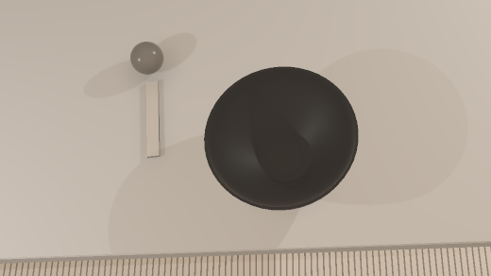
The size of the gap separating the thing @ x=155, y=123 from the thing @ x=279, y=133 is 11.6 centimeters.
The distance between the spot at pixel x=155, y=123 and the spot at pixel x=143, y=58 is 11.1 centimeters.
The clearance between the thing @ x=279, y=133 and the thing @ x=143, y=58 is 16.0 centimeters.
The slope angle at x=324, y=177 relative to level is 47 deg.
